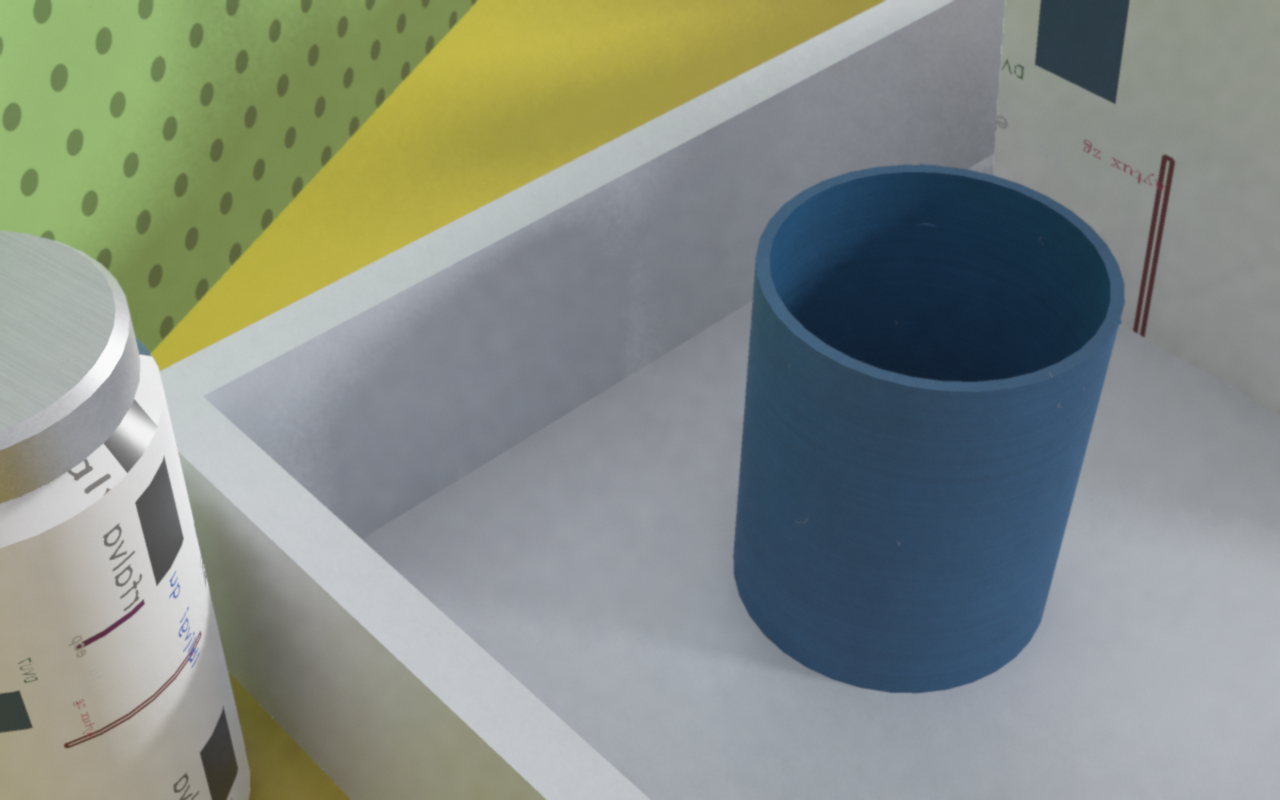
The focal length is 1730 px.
* **closer one (point (932, 154), the mug at (905, 472)):** mug at (905, 472)
* **closer one (point (738, 219), point (935, 203)):** point (935, 203)
* **closer one (point (736, 645), point (60, 523)):** point (60, 523)
